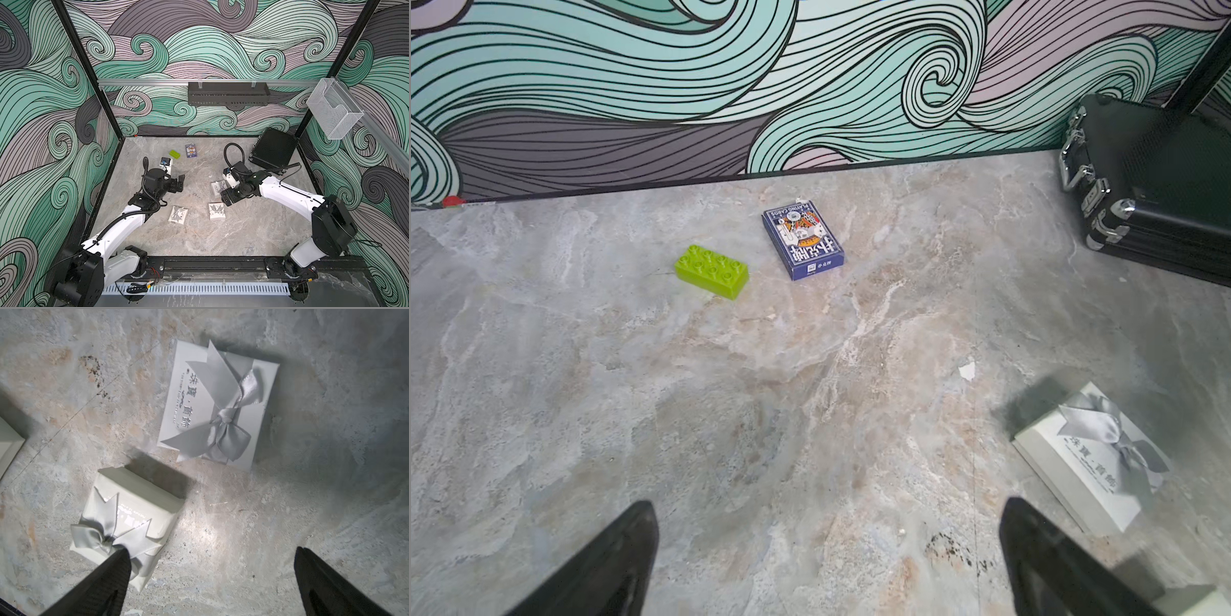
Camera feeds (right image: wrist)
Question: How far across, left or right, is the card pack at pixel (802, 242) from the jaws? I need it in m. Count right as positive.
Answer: -0.027

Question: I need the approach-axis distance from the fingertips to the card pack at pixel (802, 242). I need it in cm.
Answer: 29.8

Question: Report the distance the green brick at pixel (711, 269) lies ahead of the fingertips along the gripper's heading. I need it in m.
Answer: 0.255

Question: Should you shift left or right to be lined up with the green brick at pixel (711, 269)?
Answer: left

